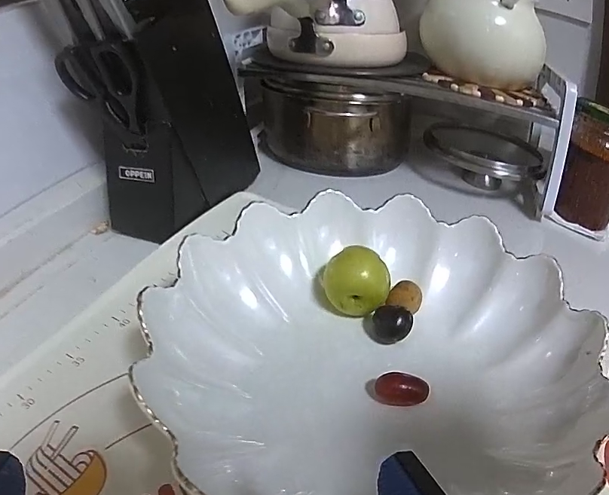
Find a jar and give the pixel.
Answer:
[595, 166]

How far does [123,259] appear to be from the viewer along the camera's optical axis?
409mm

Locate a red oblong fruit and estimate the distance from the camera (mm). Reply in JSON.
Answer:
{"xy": [401, 390], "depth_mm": 265}

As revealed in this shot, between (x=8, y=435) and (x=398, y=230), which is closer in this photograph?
(x=8, y=435)

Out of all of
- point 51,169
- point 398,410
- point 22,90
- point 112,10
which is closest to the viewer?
point 398,410

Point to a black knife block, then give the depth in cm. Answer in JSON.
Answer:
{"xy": [169, 117], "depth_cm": 37.2}

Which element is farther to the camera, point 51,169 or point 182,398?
point 51,169

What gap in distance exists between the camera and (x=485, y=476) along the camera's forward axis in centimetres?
22.7

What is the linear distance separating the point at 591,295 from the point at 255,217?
1.104ft

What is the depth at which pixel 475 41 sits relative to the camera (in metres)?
0.469

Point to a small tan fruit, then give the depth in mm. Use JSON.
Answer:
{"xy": [405, 294], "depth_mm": 329}

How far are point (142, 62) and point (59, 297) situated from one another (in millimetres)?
212

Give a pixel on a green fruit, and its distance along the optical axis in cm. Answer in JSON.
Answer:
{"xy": [356, 279], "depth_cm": 31.9}

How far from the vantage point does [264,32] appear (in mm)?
585

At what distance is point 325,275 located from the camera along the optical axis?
33.1 cm

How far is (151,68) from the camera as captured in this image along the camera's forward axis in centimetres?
33.5

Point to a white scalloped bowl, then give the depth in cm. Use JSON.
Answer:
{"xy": [245, 418], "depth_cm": 25.3}

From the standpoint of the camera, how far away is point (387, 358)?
30.6cm

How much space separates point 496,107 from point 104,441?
0.480 m

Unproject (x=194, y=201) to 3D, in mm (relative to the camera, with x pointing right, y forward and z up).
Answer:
(-104, 435, 45)

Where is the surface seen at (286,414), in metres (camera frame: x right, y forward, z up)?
(-0.009, 0.263, -0.098)

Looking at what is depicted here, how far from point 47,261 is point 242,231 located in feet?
0.711

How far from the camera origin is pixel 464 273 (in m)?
0.345
